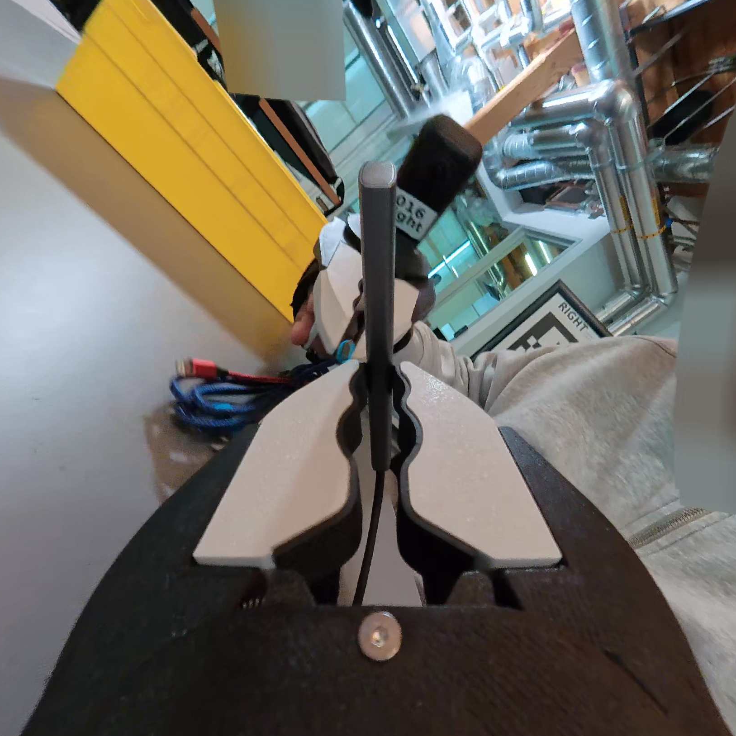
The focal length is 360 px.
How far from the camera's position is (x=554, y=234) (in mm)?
3452

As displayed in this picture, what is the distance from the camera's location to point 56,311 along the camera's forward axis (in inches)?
6.20

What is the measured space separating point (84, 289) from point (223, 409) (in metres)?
0.09

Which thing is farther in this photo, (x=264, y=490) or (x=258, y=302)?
(x=258, y=302)

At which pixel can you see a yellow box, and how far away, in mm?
(187, 141), 337 mm

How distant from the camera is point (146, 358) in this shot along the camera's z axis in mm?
182

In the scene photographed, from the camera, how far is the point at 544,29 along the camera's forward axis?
2.64 m

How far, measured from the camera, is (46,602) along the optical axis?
90 mm

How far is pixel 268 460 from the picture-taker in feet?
0.28

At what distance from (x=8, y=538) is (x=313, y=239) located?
337mm

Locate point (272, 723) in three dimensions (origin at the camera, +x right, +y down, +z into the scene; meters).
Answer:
(-0.011, 0.042, 0.041)

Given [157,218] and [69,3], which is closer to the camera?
[157,218]

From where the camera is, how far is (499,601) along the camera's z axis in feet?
0.19

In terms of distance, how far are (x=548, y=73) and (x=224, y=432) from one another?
346.9 centimetres

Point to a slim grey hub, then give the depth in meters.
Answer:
[377, 282], 0.108 meters

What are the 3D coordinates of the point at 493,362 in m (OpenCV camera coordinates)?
(0.168, -0.005, 0.477)

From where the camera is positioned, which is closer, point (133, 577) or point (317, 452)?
point (133, 577)

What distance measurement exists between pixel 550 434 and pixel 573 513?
303 mm

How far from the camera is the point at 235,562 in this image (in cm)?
6.3

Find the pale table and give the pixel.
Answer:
[45,376]
